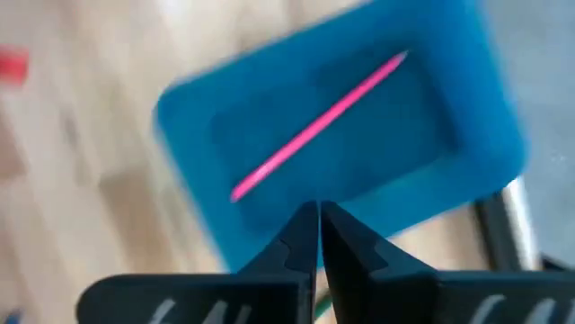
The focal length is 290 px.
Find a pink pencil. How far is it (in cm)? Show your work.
Location: (316, 127)
Edges: (230, 198), (405, 53)
Apparent size = sqrt((405 - 230)**2 + (198 - 53)**2) = 227 px
Real size ~ 17.0 cm
Depth = focal length * real size / apparent size = 290 * 17.0 / 227 = 21.7 cm
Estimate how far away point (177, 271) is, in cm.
22.5
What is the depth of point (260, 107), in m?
0.22
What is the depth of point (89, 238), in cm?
21.9
